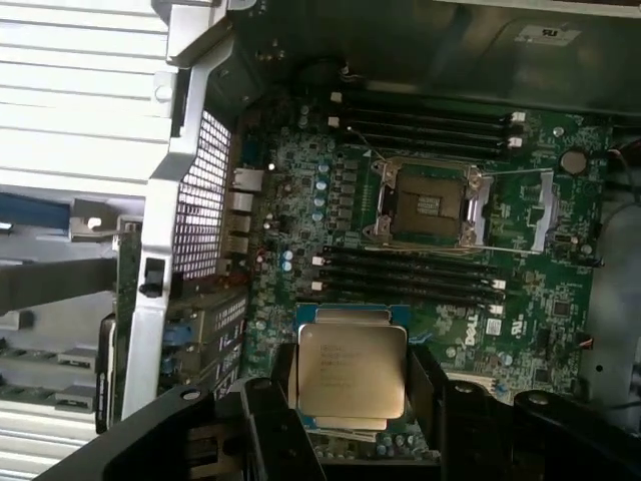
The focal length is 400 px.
Say whether the cpu at 351,371 is located less than 3 inches from the camera that shot this. Write 1 for yes and 0 for no. 0
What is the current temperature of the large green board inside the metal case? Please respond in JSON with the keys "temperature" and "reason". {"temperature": null, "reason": "The temperature of the board cannot be determined from a photo."}
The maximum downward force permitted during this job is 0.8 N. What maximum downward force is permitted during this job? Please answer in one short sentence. The maximum permitted downward force is 0.8 N.
From the camera's point of view, is the surface at 462,408 more than 2 inches away? Write 1 for yes and 0 for no. 1
Give me the direct distance from the cpu at 351,371 to the surface at 249,32. 7.6 inches
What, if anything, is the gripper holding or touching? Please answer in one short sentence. The gripper is holding a computer processor with a metallic lid.
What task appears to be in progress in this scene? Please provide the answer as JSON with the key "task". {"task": "Installing or removing a processor on a computer motherboard"}
